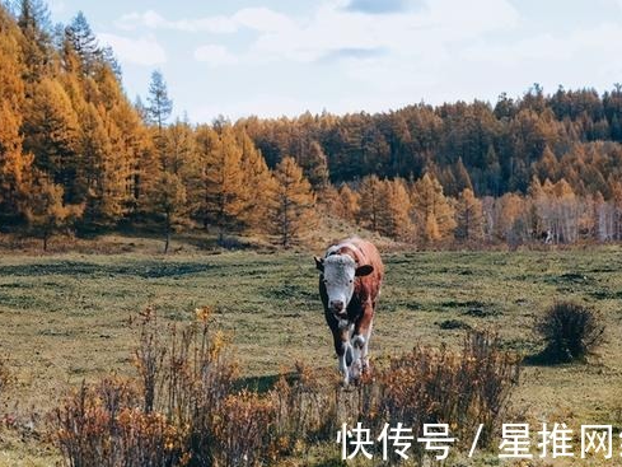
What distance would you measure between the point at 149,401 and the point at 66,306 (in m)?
21.5

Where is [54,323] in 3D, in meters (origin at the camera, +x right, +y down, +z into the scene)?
(-8.73, 3.07, 26.07)

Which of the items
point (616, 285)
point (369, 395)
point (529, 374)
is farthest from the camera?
point (616, 285)

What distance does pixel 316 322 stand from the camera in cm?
2561

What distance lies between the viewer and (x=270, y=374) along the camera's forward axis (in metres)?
16.8

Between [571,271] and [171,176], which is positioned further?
[171,176]

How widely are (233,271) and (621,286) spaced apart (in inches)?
725

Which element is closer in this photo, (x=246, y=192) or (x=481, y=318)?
(x=481, y=318)

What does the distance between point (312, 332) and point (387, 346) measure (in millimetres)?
3573

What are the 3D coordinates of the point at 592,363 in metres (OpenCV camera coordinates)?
(6.79, 3.14, 18.02)

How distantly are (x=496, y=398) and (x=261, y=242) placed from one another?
6705cm

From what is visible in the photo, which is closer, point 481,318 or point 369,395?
point 369,395

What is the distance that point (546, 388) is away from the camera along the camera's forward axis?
15.0m

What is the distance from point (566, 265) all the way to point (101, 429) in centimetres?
3103

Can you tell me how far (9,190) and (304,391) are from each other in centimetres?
7149

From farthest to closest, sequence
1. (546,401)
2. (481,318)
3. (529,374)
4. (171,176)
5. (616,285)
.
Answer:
(171,176), (616,285), (481,318), (529,374), (546,401)

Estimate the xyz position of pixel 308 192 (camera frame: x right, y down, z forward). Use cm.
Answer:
(-26, -430, 7994)

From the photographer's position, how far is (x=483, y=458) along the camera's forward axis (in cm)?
949

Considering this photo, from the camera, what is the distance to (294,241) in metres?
76.3

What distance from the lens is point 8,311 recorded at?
93.6ft

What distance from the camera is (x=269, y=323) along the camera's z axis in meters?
25.4

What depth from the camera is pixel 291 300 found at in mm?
29847

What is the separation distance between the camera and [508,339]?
21.3 meters
